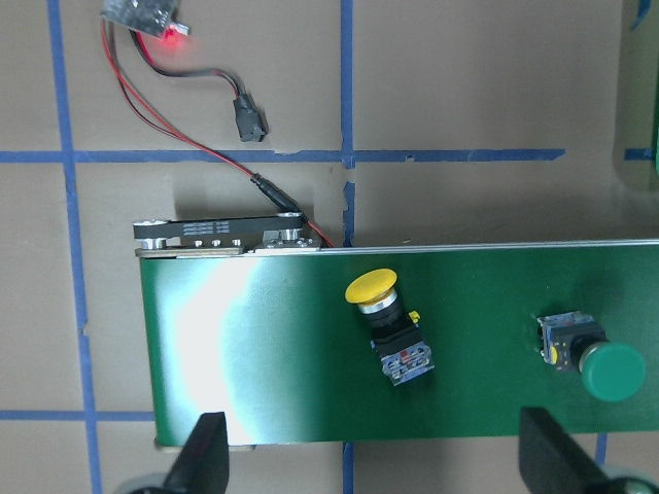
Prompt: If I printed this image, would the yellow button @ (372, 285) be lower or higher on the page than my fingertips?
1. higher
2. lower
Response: 1

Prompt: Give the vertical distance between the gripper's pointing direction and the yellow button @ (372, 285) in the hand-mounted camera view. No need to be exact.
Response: up 1 cm

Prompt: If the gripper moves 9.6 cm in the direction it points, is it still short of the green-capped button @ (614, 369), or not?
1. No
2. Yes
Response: 2

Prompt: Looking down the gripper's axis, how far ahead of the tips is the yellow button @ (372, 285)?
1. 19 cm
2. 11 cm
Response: 1

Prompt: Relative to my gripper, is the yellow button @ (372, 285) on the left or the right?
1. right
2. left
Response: 1

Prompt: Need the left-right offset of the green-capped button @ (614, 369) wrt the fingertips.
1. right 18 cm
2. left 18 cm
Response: 1

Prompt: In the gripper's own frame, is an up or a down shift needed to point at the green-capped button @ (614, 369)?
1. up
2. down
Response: 2

